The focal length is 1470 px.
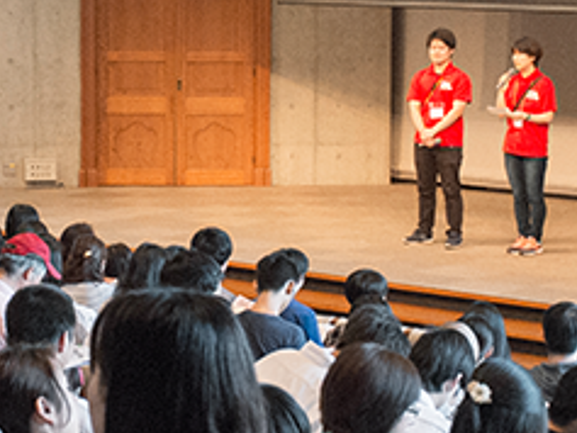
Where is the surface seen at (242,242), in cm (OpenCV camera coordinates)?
(-29, 16, 910)

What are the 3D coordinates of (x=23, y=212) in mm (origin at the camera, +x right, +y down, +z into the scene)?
(-1189, -15, 6555)

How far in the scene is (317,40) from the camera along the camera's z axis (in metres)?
11.5

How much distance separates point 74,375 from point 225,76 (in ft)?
24.3

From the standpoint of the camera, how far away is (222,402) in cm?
146

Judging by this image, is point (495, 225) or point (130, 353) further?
point (495, 225)

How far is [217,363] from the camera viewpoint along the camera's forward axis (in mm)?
1462

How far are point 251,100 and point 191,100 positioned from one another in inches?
18.7

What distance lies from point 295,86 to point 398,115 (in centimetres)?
88

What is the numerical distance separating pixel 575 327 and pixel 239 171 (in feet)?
22.5

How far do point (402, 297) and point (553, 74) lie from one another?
3.91 meters

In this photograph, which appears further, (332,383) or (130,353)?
(332,383)

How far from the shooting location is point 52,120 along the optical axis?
11.3 meters

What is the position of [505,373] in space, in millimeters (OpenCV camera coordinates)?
(404, 293, 2828)

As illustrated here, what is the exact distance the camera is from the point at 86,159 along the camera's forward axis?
11336 mm

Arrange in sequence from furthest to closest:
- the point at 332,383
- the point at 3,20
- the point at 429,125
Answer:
1. the point at 3,20
2. the point at 429,125
3. the point at 332,383

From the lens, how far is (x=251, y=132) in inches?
452

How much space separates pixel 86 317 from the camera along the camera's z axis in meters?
4.93

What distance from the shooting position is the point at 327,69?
37.8ft

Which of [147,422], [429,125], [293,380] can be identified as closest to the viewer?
[147,422]

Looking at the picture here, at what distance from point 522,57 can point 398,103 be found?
3378mm

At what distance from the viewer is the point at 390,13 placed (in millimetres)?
11634

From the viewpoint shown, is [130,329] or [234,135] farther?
[234,135]
